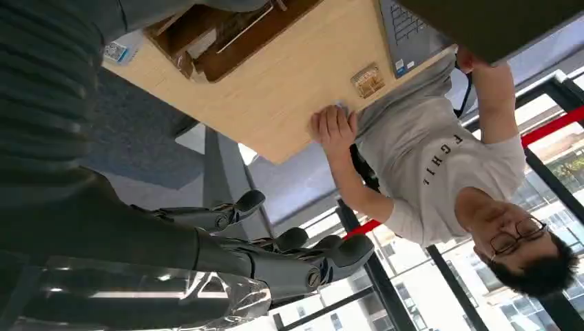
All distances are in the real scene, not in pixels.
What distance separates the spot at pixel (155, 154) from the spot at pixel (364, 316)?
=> Roughly 290 cm
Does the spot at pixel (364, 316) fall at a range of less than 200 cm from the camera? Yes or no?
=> No
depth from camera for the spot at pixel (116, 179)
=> Roughly 174 cm
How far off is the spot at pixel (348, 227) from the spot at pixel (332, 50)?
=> Roughly 328 cm
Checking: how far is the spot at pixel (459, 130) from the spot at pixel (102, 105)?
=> Roughly 139 cm
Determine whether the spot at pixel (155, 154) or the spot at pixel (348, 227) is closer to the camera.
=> The spot at pixel (155, 154)
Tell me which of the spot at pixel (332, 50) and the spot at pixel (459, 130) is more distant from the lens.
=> The spot at pixel (459, 130)
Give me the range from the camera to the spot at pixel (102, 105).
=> Roughly 128 cm
